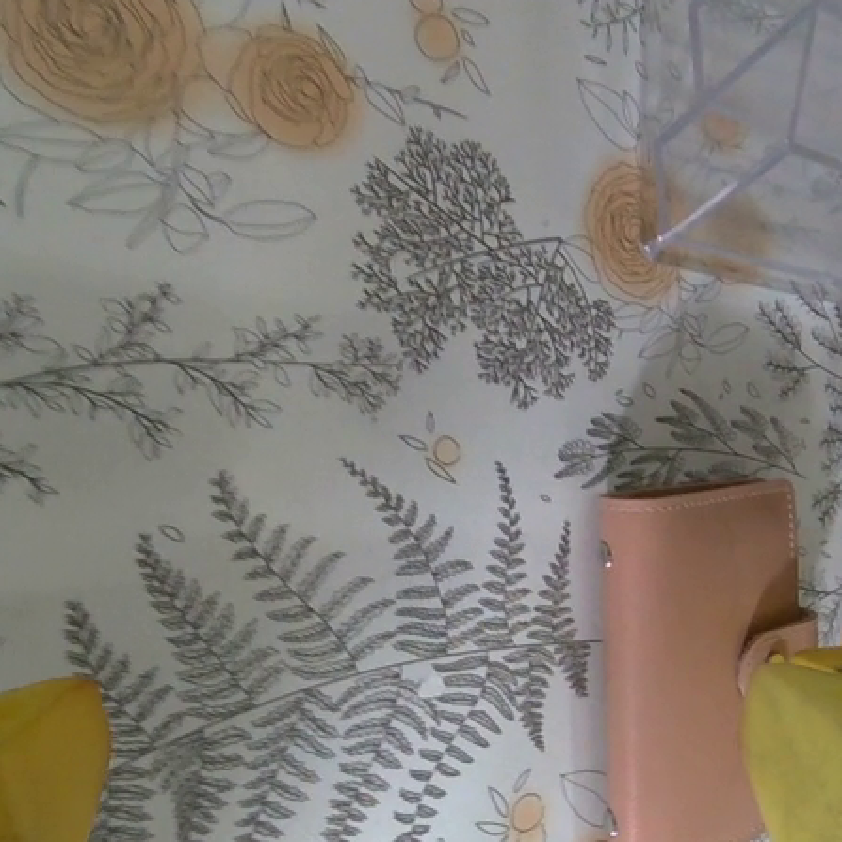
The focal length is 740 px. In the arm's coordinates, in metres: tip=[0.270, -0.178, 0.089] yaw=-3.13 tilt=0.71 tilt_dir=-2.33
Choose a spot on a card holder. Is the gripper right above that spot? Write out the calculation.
Card holder: pixel (701, 607)
Where the gripper would land: (245, 613)
Offset right in the image ~ 0.118 m
Offset up in the image ~ -0.008 m
Image right, in the arm's axes = (cos(yaw), sin(yaw)) = (cos(-3.13), sin(-3.13)) = (-1.000, -0.012)
Image up, in the arm's axes = (-sin(yaw), cos(yaw)) = (0.012, -1.000)
Move = offset right * image right + offset up * image up = 0.118 * (-1.000, -0.012) + (-0.008) * (0.012, -1.000) = (-0.118, 0.007) m
New position = tip + move = (0.270, -0.178) + (-0.118, 0.007) = (0.152, -0.171) m
Length of the move = sqrt((-0.118)**2 + 0.007**2) = 0.118 m
Lined up (within 0.02 m)? 0.118 >= 0.02, so no
